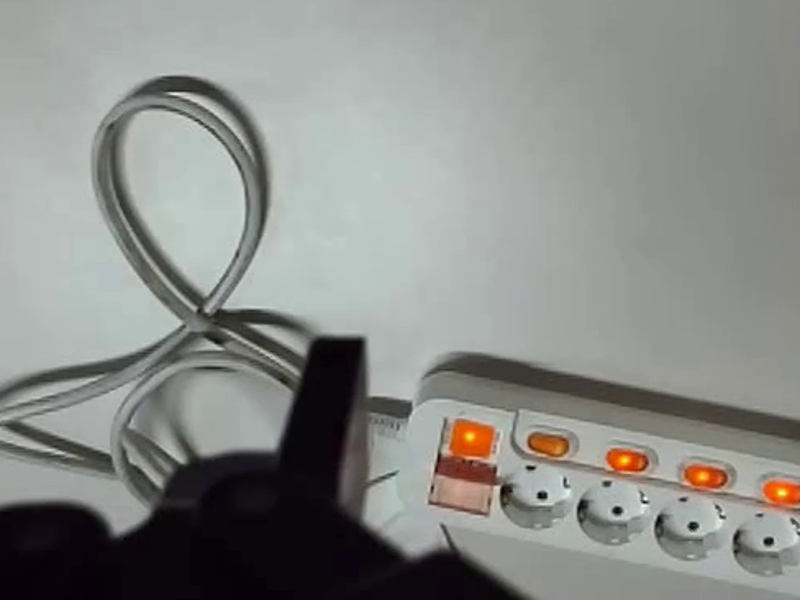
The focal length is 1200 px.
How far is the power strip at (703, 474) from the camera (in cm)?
64.3
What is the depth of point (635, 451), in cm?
63.0
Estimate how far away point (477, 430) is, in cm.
63.1
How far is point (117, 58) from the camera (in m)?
0.61
